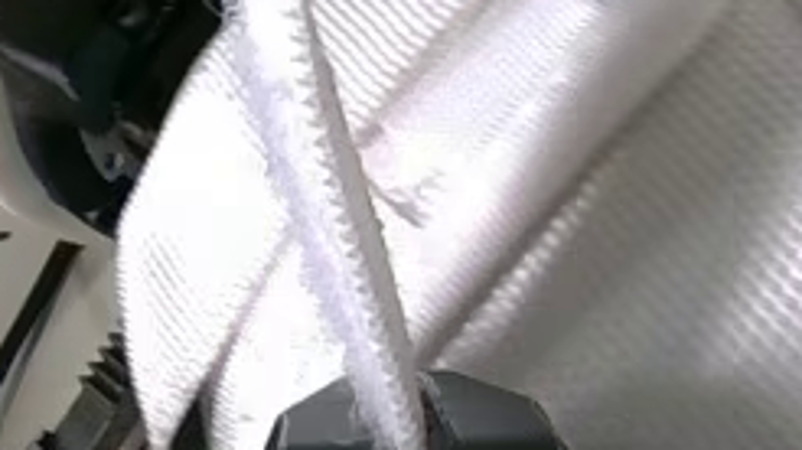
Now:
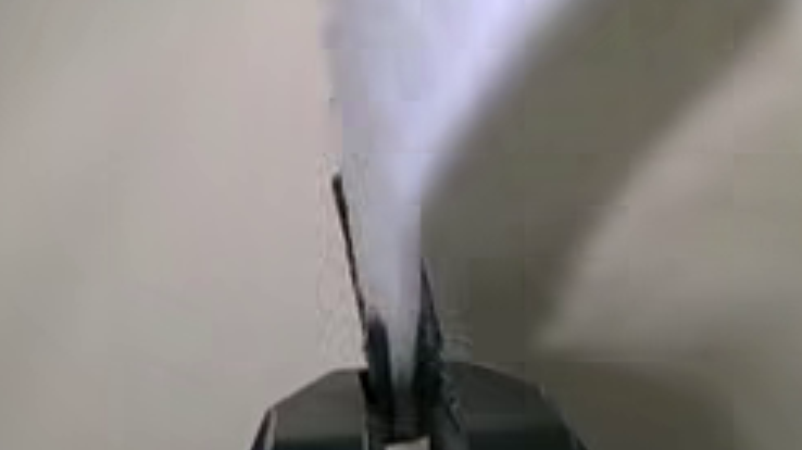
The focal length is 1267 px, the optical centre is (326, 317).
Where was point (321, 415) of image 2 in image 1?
on the gripper
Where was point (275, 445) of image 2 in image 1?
on the gripper
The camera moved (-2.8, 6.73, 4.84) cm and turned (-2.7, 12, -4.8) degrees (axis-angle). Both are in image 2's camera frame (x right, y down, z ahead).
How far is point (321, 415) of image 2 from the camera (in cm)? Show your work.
In image 1: it moves with the camera, so can't triangulate
Depth by eye ≈ 8.6 cm
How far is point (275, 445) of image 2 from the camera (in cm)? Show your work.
In image 1: it moves with the camera, so can't triangulate
Depth by eye ≈ 8.2 cm
